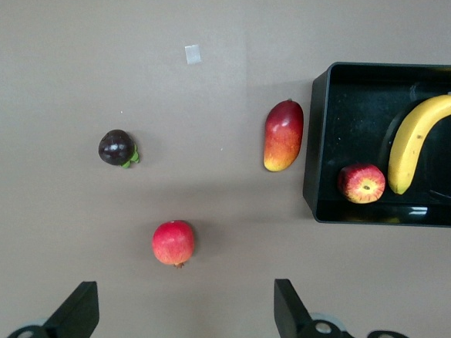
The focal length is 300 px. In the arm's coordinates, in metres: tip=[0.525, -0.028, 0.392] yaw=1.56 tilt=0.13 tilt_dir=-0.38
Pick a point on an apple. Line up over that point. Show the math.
Apple: at (361, 180)
Spot straight below the gripper: (211, 162)
Gap right in the picture ~ 0.249 m
Gap up in the picture ~ -0.021 m
Picture right, in the arm's axes = (cos(yaw), sin(yaw)) = (cos(1.56), sin(1.56)) = (0.011, 1.000)
Picture up, in the arm's axes = (-sin(yaw), cos(yaw)) = (-1.000, 0.011)
Move = gap right * picture right + gap up * picture up = 0.249 * (0.011, 1.000) + (-0.021) * (-1.000, 0.011) = (0.024, 0.249) m
Goal = tip + move = (0.525, -0.028) + (0.024, 0.249) = (0.549, 0.221) m
Length of the move = sqrt(0.024**2 + 0.249**2) = 0.250 m
Lined up to begin with (within 0.02 m)? 0.250 >= 0.02, so no
